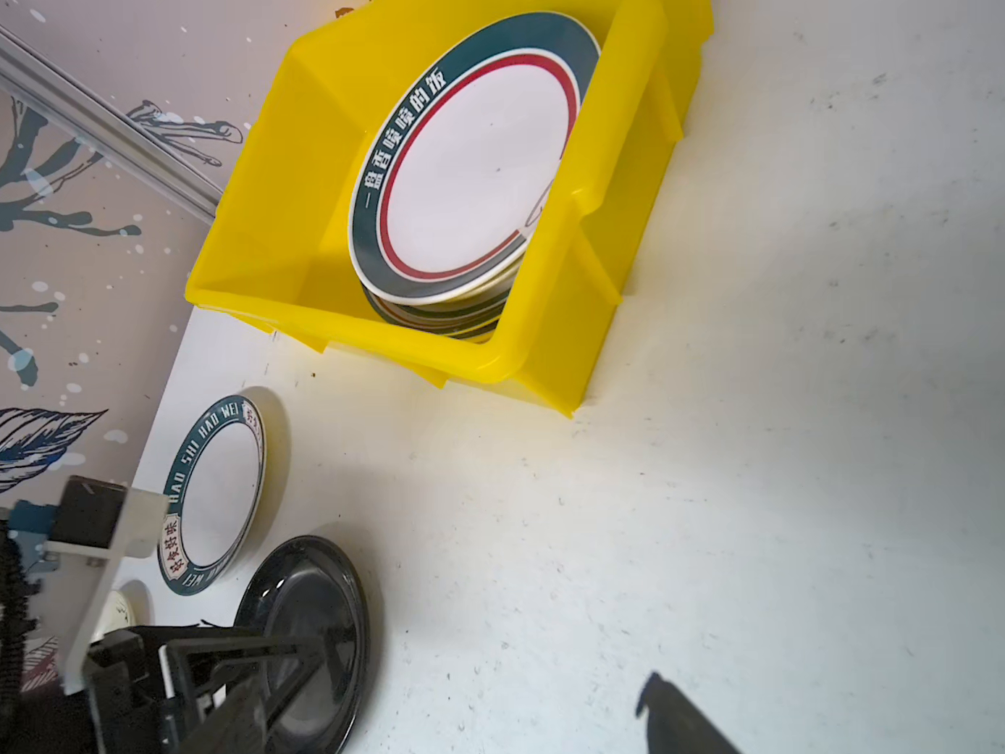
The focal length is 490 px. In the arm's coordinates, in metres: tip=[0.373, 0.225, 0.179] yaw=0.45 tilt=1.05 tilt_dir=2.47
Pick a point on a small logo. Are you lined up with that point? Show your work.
Small logo: pixel (190, 577)
Spot straight below the gripper: (675, 682)
Error right in the image: about -0.417 m
Error up in the image: about 0.078 m
Image right, in the arm's axes = (cos(yaw), sin(yaw)) = (cos(0.45), sin(0.45)) = (0.900, 0.435)
Image up, in the arm's axes = (-sin(yaw), cos(yaw)) = (-0.435, 0.900)
Move = error right * image right + error up * image up = -0.417 * (0.900, 0.435) + 0.078 * (-0.435, 0.900) = (-0.409, -0.111) m
Goal = tip + move = (0.373, 0.225) + (-0.409, -0.111) = (-0.036, 0.114) m
Distance to move = sqrt((-0.409)^2 + (-0.111)^2) = 0.424 m
Lined up (within 0.02 m)? 0.424 >= 0.02, so no
